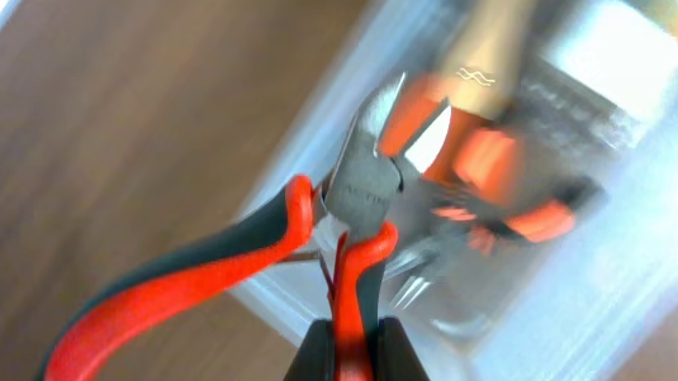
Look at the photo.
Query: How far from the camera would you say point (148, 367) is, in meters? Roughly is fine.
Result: 0.33 meters
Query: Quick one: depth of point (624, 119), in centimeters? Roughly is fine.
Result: 27 centimeters
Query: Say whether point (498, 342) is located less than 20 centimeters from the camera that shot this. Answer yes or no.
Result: no
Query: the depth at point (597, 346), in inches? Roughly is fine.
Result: 11 inches
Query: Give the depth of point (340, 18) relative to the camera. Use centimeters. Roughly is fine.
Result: 30 centimeters
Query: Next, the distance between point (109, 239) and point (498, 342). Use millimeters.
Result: 309 millimeters
